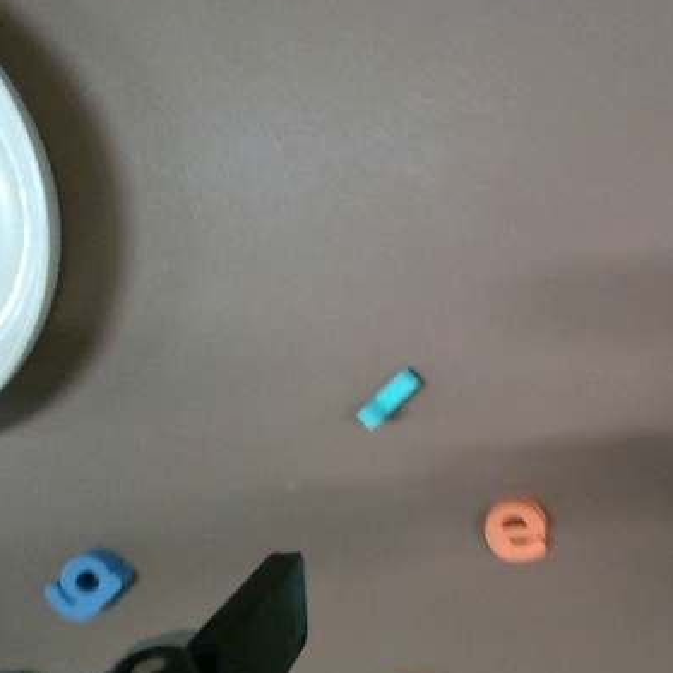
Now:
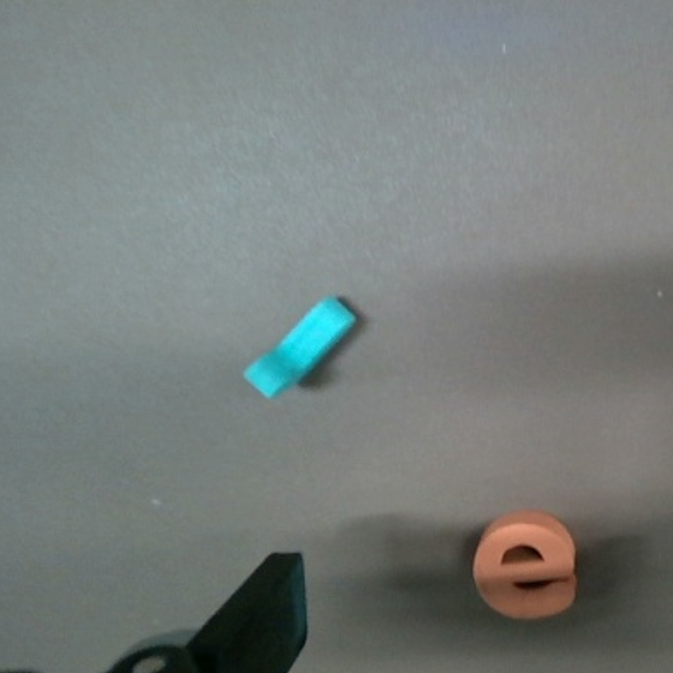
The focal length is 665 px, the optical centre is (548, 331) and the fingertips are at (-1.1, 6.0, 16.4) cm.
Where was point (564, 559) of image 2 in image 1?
[539, 528]
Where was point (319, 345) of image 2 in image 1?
[397, 397]
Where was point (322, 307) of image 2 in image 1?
[400, 375]
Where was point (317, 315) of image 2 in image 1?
[397, 381]
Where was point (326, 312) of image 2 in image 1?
[402, 378]
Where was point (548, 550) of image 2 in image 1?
[530, 521]
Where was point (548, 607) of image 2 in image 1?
[531, 555]
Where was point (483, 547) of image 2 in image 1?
[490, 517]
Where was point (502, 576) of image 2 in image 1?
[502, 535]
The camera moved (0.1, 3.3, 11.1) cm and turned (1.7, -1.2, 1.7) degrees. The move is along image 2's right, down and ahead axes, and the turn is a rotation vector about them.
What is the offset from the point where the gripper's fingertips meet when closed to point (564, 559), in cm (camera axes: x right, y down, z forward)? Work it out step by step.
In image 1: (539, 528)
Lens distortion: small, but there's too little parallax to triangulate reliably
Depth ≈ 16.3 cm
Right of the camera = (x − centre x) × depth ÷ focal length = (564 − 548) × 16.3 ÷ 665 = 0.4 cm
Down from the camera = (y − centre y) × depth ÷ focal length = (559 − 331) × 16.3 ÷ 665 = 5.6 cm
Offset = (right, down, depth) − fingertips = (0.4, 5.6, 16.3) − (-1.1, 6.0, 16.4) = (1.5, -0.4, -0.1) cm
Is that point where the fingertips would close? yes
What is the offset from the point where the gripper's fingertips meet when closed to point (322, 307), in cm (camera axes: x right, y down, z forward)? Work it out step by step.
In image 1: (400, 375)
Lens distortion: small
With the camera's turn undone = (400, 375) rotated by (-1.7, 1.2, -1.7) degrees = (416, 399)
Parallax in x = 416 − 322 = 94 px
Pixels from centre = 416 − 548 = -132 px
Depth = (focal length × move right − pixels from centre × move ahead) ÷ parallax = (665 × 0.1 − (-132) × 11.1) ÷ 94 = (66.5 − (-1465.2)) ÷ 94 = 1531.7 ÷ 94 = 16.3 cm
Right of the camera = (x − centre x) × depth ÷ focal length = (322 − 548) × 16.3 ÷ 665 = -5.5 cm
Down from the camera = (y − centre y) × depth ÷ focal length = (307 − 331) × 16.3 ÷ 665 = -0.6 cm
Offset = (right, down, depth) − fingertips = (-5.5, -0.6, 16.3) − (-1.1, 6.0, 16.4) = (-4.4, -6.6, -0.1) cm
Is that point where the fingertips would close? no
